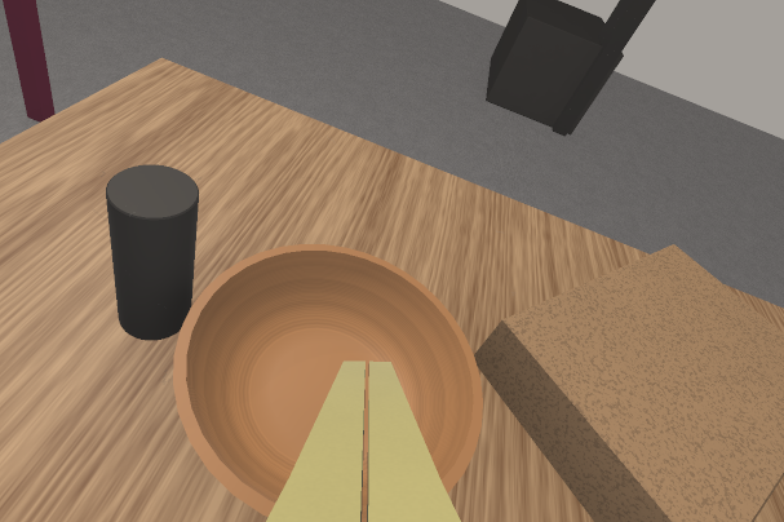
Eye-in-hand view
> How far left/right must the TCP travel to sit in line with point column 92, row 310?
8.6 centimeters left.
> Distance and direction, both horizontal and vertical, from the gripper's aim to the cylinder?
5.4 centimeters left, 4.1 centimeters up.
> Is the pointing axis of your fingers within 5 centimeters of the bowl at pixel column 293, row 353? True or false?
True.
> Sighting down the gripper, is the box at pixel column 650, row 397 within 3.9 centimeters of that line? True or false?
False.
